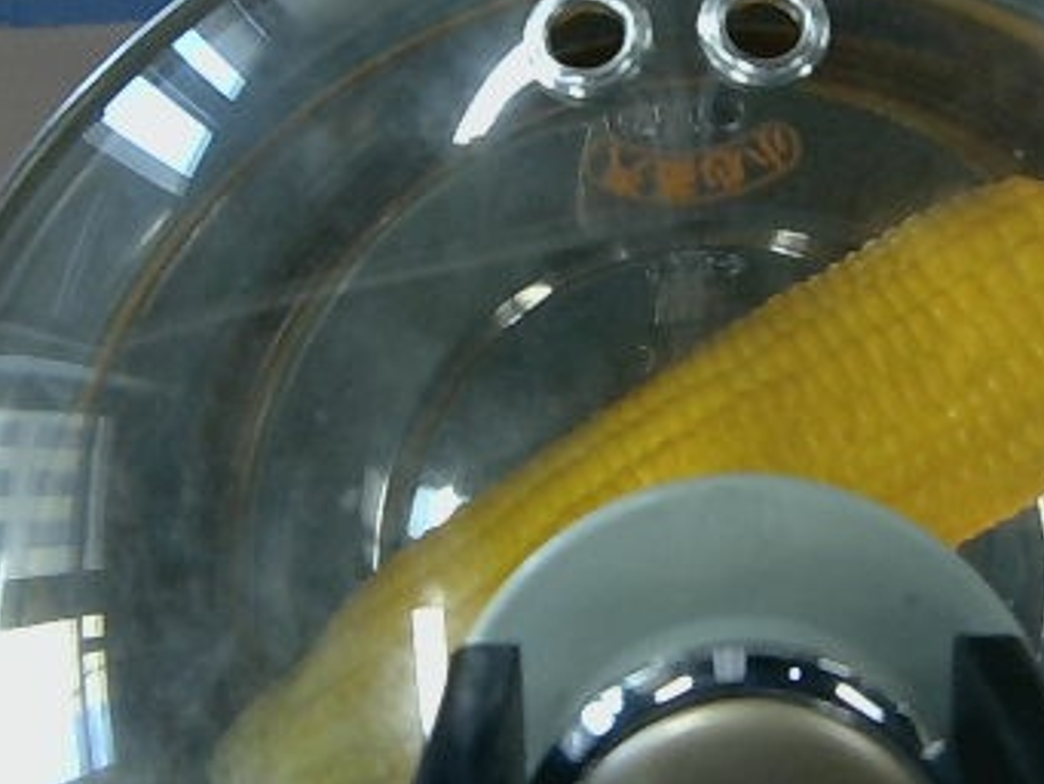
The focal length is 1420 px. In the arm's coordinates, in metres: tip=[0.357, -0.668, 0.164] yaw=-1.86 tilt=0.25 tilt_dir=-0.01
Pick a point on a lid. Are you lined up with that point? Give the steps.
Lid: at (258, 258)
Going straight down, the gripper lands at: (735, 718)
Error right in the image ~ -0.075 m
Error up in the image ~ 0.059 m
Image right, in the arm's axes = (cos(yaw), sin(yaw)) = (cos(-1.86), sin(-1.86)) = (-0.285, -0.958)
Image up, in the arm's axes = (-sin(yaw), cos(yaw)) = (0.958, -0.285)
Move = error right * image right + error up * image up = -0.075 * (-0.285, -0.958) + 0.059 * (0.958, -0.285) = (0.078, 0.055) m
New position = tip + move = (0.357, -0.668) + (0.078, 0.055) = (0.435, -0.613) m
Length of the move = sqrt(0.078**2 + 0.055**2) = 0.095 m
Lined up (within 0.02 m)? 0.095 >= 0.02, so no
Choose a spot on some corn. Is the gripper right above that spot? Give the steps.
Corn: at (867, 362)
Going straight down, the gripper lands at: (735, 718)
Error right in the image ~ 0.022 m
Error up in the image ~ 0.041 m
Image right, in the arm's axes = (cos(yaw), sin(yaw)) = (cos(-1.86), sin(-1.86)) = (-0.285, -0.958)
Image up, in the arm's axes = (-sin(yaw), cos(yaw)) = (0.958, -0.285)
Move = error right * image right + error up * image up = 0.022 * (-0.285, -0.958) + 0.041 * (0.958, -0.285) = (0.033, -0.033) m
New position = tip + move = (0.357, -0.668) + (0.033, -0.033) = (0.390, -0.701) m
Length of the move = sqrt(0.033**2 + (-0.033)**2) = 0.047 m
Lined up (within 0.02 m)? 0.047 >= 0.02, so no
